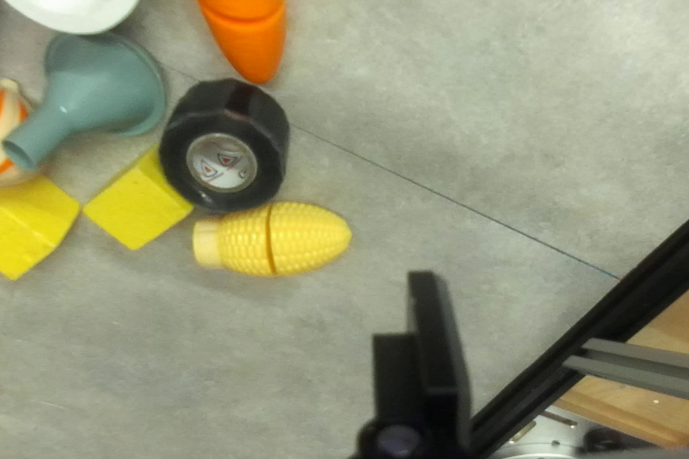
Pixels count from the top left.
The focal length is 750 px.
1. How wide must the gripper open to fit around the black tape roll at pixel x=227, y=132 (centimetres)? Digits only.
5.4
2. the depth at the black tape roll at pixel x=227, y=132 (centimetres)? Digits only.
32.4
